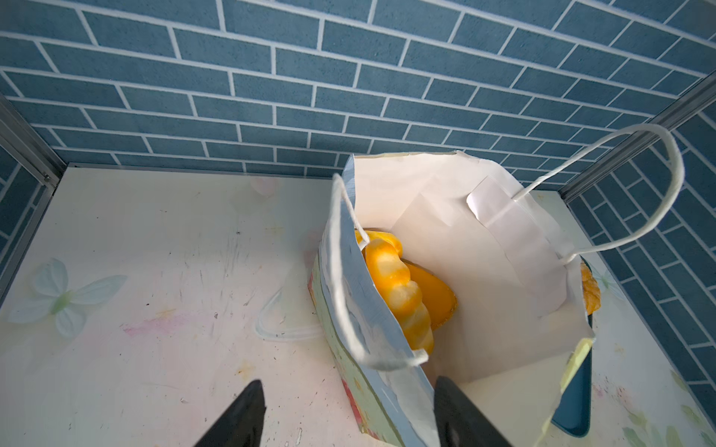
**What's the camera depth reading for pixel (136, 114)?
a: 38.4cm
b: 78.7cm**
a

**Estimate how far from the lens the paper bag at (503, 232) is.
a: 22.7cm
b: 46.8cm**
a

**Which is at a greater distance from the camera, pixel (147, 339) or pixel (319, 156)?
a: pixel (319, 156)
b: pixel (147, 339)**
a

